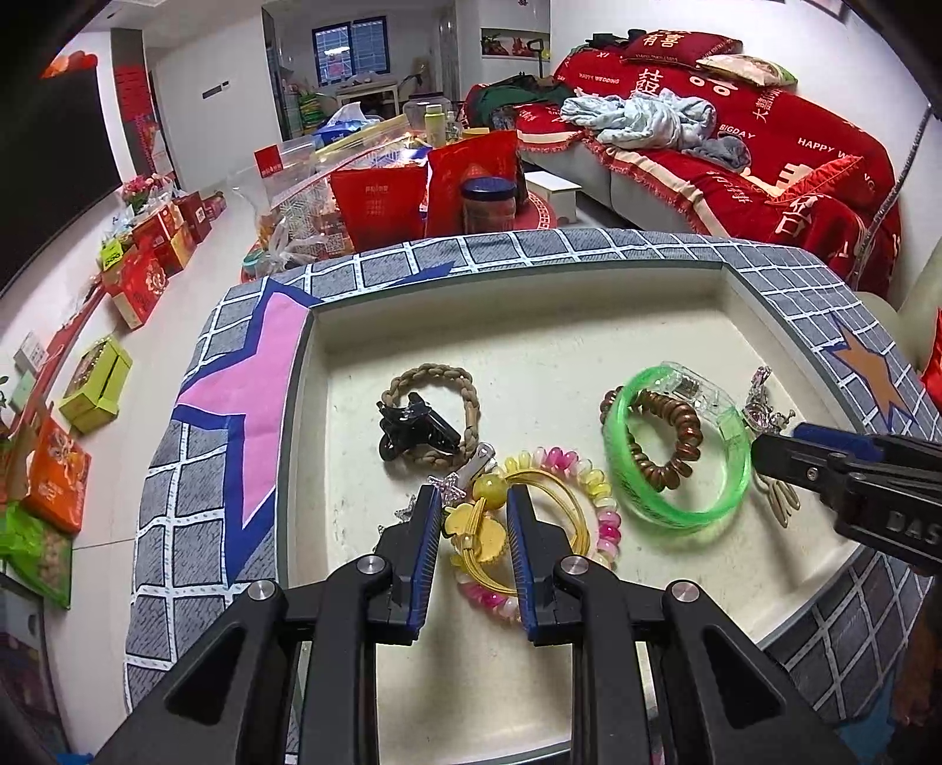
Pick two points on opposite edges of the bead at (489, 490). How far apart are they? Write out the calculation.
Physical span ~ 1.4 cm
Edge pixels: (487, 509), (492, 473)
Span in the image = sqrt((492 - 487)**2 + (509 - 473)**2) = 36 px
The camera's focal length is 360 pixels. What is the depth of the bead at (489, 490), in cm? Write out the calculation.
Distance = focal length * physical span / span in the image = 360 * 1.4 / 36 = 14.0 cm
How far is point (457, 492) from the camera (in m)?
0.140
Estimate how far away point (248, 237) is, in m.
1.726
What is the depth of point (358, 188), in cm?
49.0
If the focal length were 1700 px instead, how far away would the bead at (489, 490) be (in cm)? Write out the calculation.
Distance = focal length * physical span / span in the image = 1700 * 1.4 / 36 = 66.1 cm
